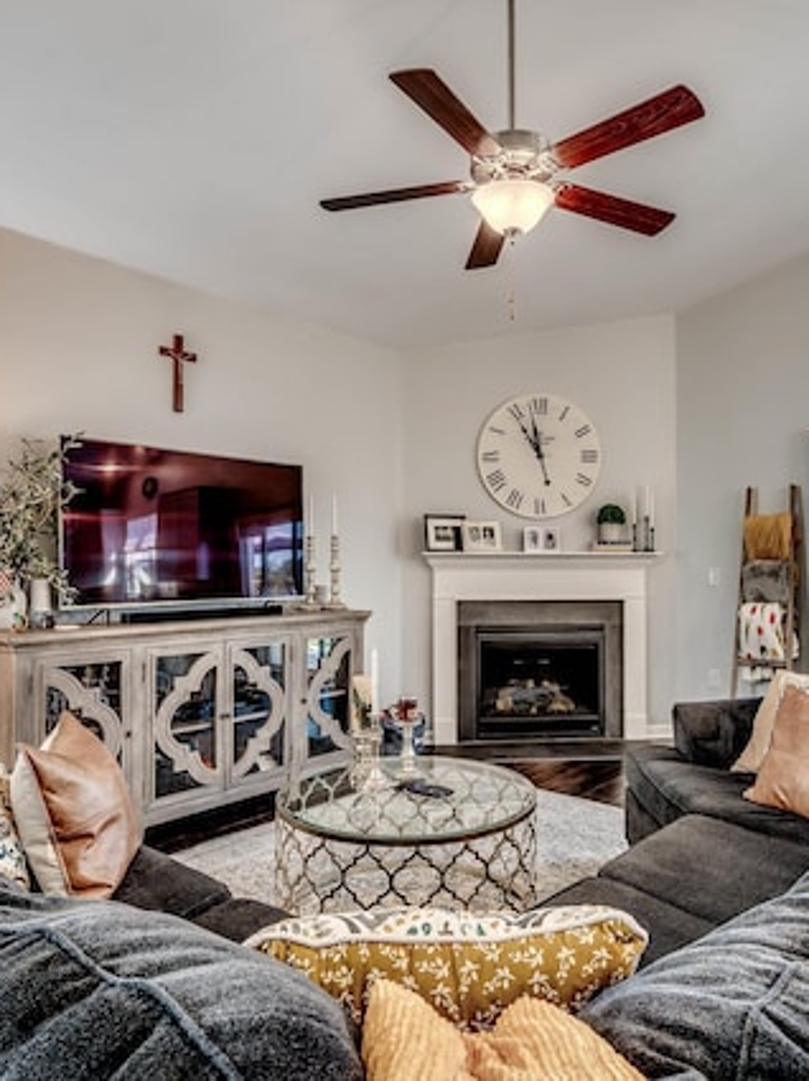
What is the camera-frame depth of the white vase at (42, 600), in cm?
326.4
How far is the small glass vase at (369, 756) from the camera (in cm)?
281.6
